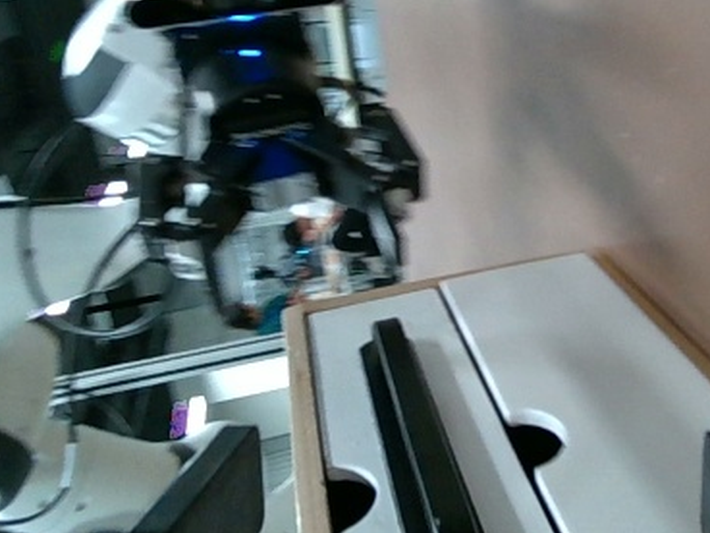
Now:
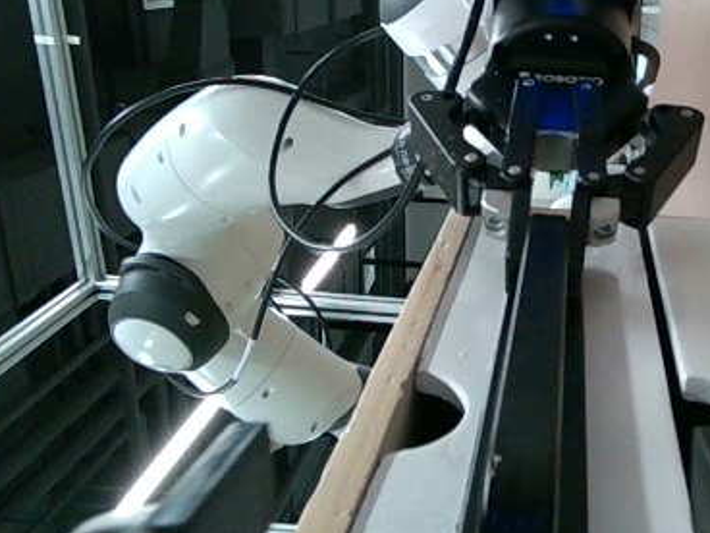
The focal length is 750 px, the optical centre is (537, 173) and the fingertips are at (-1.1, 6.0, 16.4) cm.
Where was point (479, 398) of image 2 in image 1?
[382, 472]
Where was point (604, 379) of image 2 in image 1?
[457, 428]
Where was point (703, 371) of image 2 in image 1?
[515, 398]
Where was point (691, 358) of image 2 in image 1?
[506, 394]
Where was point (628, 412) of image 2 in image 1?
[480, 447]
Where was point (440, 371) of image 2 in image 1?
[343, 462]
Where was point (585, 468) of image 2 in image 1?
[463, 498]
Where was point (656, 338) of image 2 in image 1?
[480, 386]
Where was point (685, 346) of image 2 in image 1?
[500, 386]
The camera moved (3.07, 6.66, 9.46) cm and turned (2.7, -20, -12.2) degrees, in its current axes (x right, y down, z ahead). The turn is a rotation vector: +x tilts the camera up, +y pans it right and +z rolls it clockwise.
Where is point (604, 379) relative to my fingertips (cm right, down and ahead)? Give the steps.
In image 1: (457, 428)
Lens distortion: small
With the camera's turn undone = (457, 428) rotated by (-2.7, 20, 12.2) degrees = (663, 476)
Disparity in y = 476 - 379 = 97 px
Pixels from centre = 476 - 173 = 303 px
Depth = (focal length * move down - pixels from centre * move ahead) / disparity = (750 * 6.66 - 303 * 9.46) / 97 = (4995 - 2866.38) / 97 = 2128.62 / 97 = 21.9 cm
Right of the camera = (x - centre x) * depth / focal length = (604 - 537) * 21.9 / 750 = 2.0 cm
Down from the camera = (y - centre y) * depth / focal length = (379 - 173) * 21.9 / 750 = 6.0 cm
Offset = (right, down, depth) - fingertips = (2.0, 6.0, 21.9) - (-1.1, 6.0, 16.4) = (3.1, 0.0, 5.5) cm
Would the fingertips close on that exact spot? no
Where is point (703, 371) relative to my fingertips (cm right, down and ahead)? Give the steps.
In image 1: (515, 398)
Lens distortion: small
With the camera's turn undone = (515, 398) rotated by (-2.7, 20, 12.2) degrees = (730, 466)
Disparity in y = 466 - 371 = 95 px
Pixels from centre = 466 - 173 = 293 px
Depth = (focal length * move down - pixels from centre * move ahead) / disparity = (750 * 6.66 - 293 * 9.46) / 95 = (4995 - 2771.78) / 95 = 2223.22 / 95 = 23.4 cm
Right of the camera = (x - centre x) * depth / focal length = (703 - 537) * 23.4 / 750 = 5.2 cm
Down from the camera = (y - centre y) * depth / focal length = (371 - 173) * 23.4 / 750 = 6.2 cm
Offset = (right, down, depth) - fingertips = (5.2, 6.2, 23.4) - (-1.1, 6.0, 16.4) = (6.3, 0.2, 7.0) cm
Would the fingertips close on that exact spot? no
